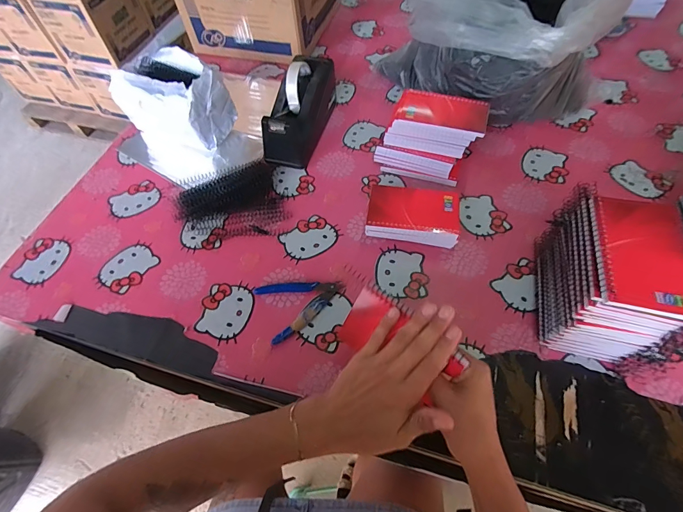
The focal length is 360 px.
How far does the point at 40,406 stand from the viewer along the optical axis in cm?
132.8

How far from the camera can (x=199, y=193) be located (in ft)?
1.975

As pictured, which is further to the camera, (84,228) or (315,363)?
(84,228)

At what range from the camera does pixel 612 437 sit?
403mm

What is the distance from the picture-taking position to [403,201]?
0.545 metres

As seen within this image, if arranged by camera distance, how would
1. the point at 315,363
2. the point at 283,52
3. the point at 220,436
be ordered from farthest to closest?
the point at 283,52
the point at 315,363
the point at 220,436

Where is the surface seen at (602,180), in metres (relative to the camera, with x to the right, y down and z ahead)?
(0.436, -0.126, 0.610)

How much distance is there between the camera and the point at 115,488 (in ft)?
1.019

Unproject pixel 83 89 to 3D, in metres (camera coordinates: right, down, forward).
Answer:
(-1.440, -0.931, 2.029)

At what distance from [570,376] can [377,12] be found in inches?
38.21

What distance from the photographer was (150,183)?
2.136ft

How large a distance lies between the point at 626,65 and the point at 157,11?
221.5 cm

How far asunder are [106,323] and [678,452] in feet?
2.338

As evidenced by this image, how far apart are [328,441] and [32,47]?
263.1cm

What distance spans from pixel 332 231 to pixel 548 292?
311mm

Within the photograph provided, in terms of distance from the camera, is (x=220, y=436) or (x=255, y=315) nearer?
(x=220, y=436)

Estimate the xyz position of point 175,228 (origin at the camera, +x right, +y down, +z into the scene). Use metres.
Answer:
(-0.266, -0.045, 0.584)

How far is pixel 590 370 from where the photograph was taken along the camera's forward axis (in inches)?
17.47

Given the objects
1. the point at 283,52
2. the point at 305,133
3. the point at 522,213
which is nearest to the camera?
the point at 522,213

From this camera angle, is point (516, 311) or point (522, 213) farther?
point (522, 213)

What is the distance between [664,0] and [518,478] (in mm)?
1105

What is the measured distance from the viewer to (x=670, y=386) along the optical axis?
1.414ft

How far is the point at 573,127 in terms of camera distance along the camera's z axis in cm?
68.3
